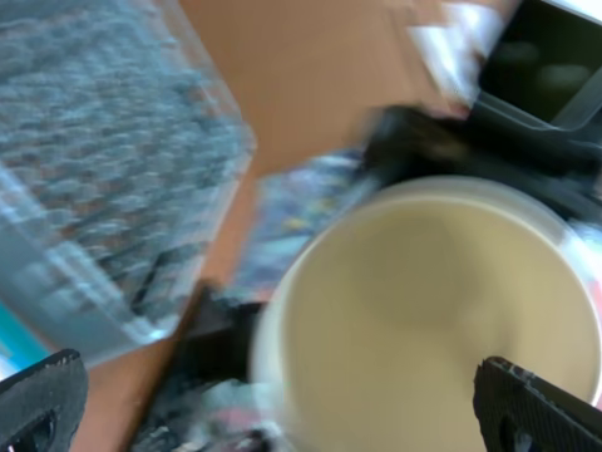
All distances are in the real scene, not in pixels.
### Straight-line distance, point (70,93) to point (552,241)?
21.0 inches

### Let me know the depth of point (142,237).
20.8 inches

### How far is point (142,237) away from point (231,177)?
7.5 inches

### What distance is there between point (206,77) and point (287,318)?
25.9 inches

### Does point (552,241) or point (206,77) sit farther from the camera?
point (206,77)

